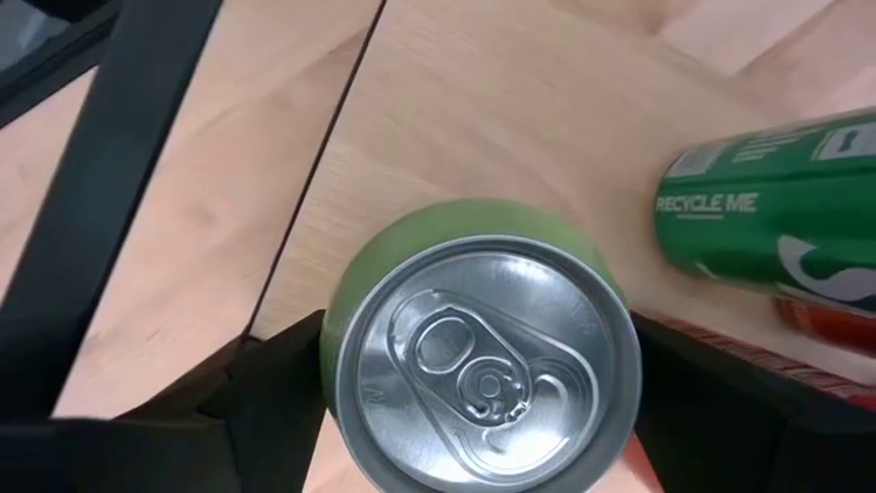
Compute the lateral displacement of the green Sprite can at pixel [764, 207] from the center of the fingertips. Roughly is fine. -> It's 10 cm to the right.
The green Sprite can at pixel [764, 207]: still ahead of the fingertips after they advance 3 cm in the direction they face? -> yes
